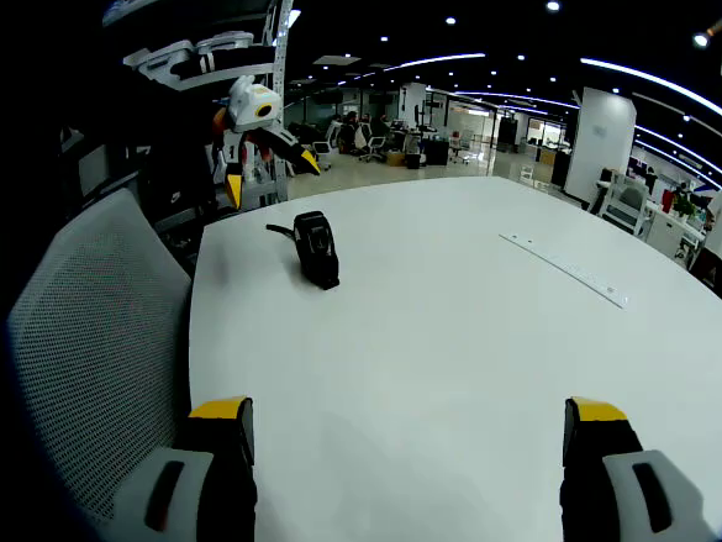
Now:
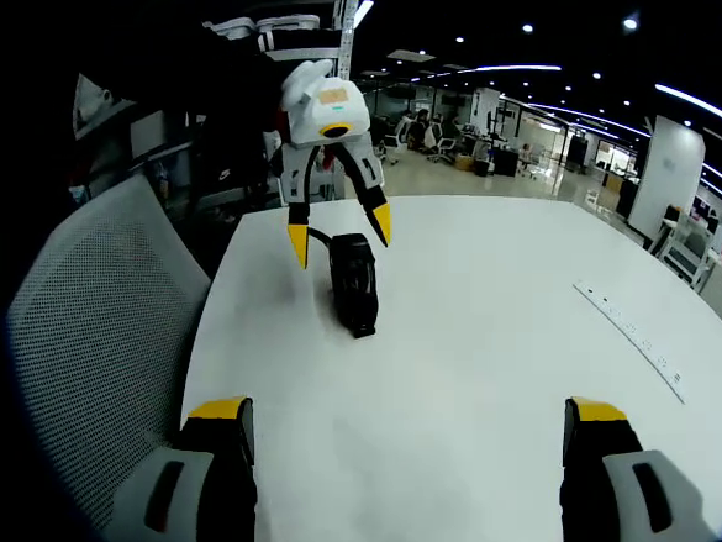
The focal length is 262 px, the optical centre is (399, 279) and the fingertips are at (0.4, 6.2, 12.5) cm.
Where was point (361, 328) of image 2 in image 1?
[327, 282]
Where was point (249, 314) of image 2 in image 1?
[232, 306]
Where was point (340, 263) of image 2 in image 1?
[305, 235]
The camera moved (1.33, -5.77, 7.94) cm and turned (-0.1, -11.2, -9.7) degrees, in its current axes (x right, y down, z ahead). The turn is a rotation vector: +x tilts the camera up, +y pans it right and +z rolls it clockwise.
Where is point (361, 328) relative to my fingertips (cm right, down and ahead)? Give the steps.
In image 1: (327, 282)
Lens distortion: small
With the camera's turn undone = (327, 282) rotated by (0.1, 11.2, 9.7) degrees = (380, 274)
Disparity in y = 274 - 328 = -54 px
Pixels from centre = 274 - 279 = -5 px
Depth = (focal length * move down - pixels from centre * move ahead) / disparity = (262 * (-5.77) - (-5) * 7.94) / (-54) = (-1511.74 - (-39.7)) / (-54) = -1472.04 / (-54) = 27.3 cm
Right of the camera ≈ -4.1 cm
Down from the camera ≈ 5.2 cm
Offset = (right, down, depth) - fingertips = (-4.1, 5.2, 27.3) - (0.4, 6.2, 12.5) = (-4.5, -1.0, 14.8) cm
If I closed now, would that point be between the fingertips? no
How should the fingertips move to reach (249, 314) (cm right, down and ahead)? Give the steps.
In image 1: (232, 306)
Lens distortion: too large to triangulate
Estimated depth ≈ 28.6 cm
Right of the camera ≈ -18.6 cm
Down from the camera ≈ 4.3 cm
Offset = (right, down, depth) - fingertips = (-18.6, 4.3, 28.6) - (0.4, 6.2, 12.5) = (-19.0, -1.9, 16.1) cm
If I closed now, would that point be between the fingertips? no
